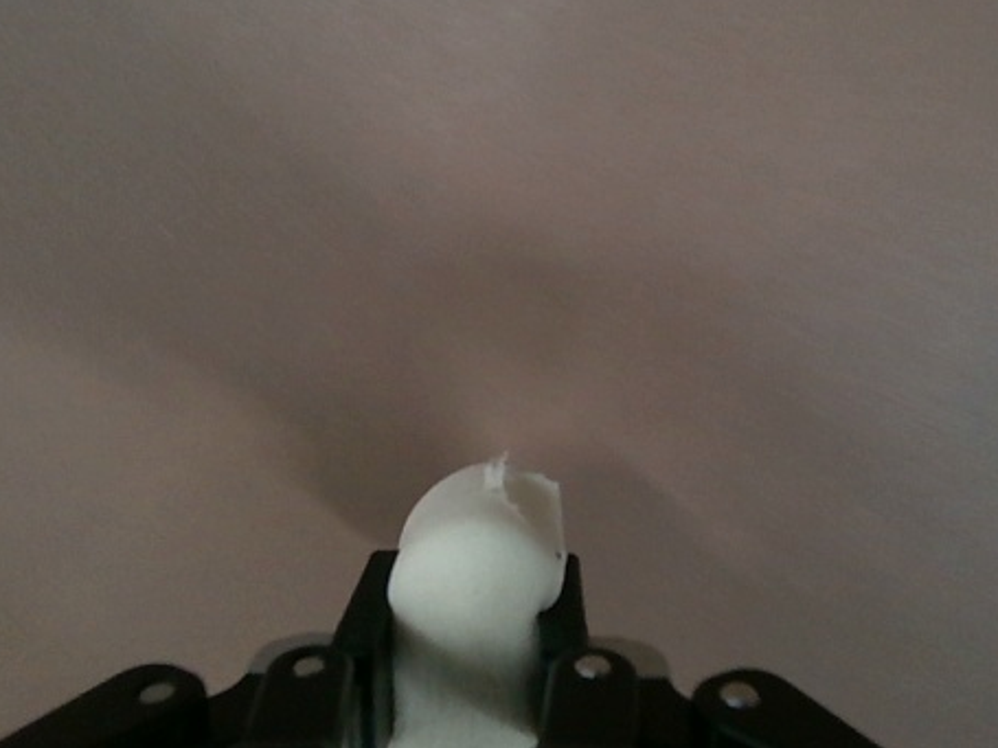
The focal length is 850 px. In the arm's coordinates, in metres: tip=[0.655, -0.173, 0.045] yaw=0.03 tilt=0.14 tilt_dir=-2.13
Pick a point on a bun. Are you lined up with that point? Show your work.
Bun: pixel (477, 547)
Spot straight below the gripper: (471, 635)
Error right in the picture ~ 0.005 m
Error up in the picture ~ 0.031 m
Picture right, in the arm's axes = (cos(yaw), sin(yaw)) = (cos(0.03), sin(0.03)) = (1.000, 0.030)
Picture up, in the arm's axes = (-sin(yaw), cos(yaw)) = (-0.030, 1.000)
Move = error right * picture right + error up * picture up = 0.005 * (1.000, 0.030) + 0.031 * (-0.030, 1.000) = (0.004, 0.031) m
Goal = tip + move = (0.655, -0.173) + (0.004, 0.031) = (0.659, -0.142) m
Length of the move = sqrt(0.004**2 + 0.031**2) = 0.031 m
Lined up (within 0.02 m)? 0.031 >= 0.02, so no
